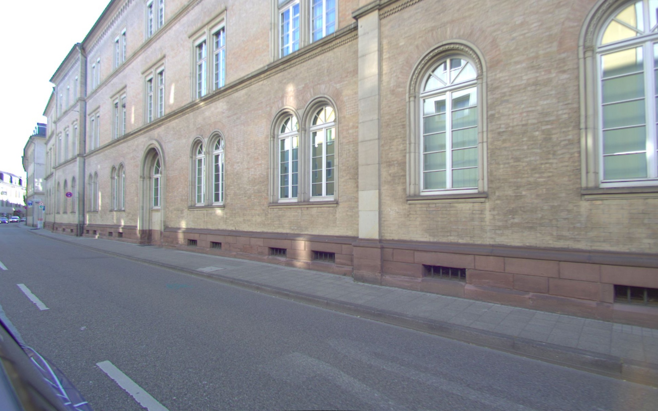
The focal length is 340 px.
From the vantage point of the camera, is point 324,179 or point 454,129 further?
point 324,179

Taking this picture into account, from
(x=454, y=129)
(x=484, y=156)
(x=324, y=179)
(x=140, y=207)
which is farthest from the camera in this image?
(x=140, y=207)

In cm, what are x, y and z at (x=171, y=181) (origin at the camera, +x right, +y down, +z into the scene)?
(-684, -102, 1530)

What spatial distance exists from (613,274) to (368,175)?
4.39 metres

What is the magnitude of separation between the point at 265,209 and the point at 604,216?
8.15 meters

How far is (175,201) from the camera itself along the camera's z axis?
14976mm

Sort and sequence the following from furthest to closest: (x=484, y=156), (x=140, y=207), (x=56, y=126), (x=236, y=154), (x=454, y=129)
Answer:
(x=56, y=126), (x=140, y=207), (x=236, y=154), (x=454, y=129), (x=484, y=156)

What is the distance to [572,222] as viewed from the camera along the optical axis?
200 inches

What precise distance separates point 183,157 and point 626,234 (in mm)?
14256

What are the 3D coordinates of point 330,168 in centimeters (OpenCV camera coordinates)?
(17, -92, 904)

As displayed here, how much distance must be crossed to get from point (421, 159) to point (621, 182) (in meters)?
3.09

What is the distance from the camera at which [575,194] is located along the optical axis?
5.04m

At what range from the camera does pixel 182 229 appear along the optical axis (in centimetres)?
1444

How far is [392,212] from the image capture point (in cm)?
712

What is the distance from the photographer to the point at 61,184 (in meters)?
30.0

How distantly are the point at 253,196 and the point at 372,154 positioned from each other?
16.2ft

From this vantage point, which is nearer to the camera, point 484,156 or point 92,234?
point 484,156

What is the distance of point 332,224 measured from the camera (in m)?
8.67

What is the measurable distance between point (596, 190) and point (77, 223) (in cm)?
3032

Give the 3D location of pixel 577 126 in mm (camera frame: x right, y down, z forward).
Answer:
(3732, -1108, 5024)

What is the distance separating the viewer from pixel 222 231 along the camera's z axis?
40.2 feet

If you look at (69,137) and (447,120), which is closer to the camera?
(447,120)

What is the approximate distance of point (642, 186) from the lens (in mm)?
4537
